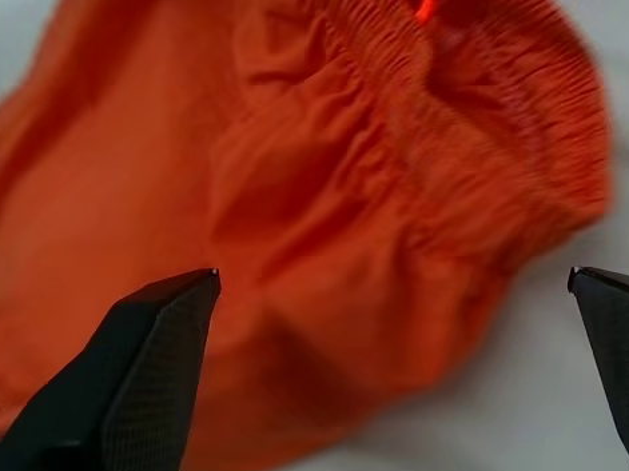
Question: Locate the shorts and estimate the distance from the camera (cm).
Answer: (x=319, y=168), 12.4 centimetres

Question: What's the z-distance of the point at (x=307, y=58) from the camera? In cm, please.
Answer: Approx. 13.4 centimetres

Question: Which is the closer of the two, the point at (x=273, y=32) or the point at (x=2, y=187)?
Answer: The point at (x=273, y=32)

